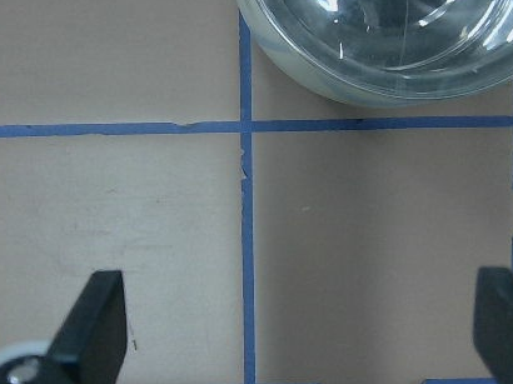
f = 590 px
Input: Am I supposed to move up or down in my camera frame to point at the pot located at (437, 1)? Reply in plain English.
Output: Needs to go up.
Input: Which direction, left or right, aligns the end effector with the pot located at (437, 1)? Reply in plain English.
Output: The answer is right.
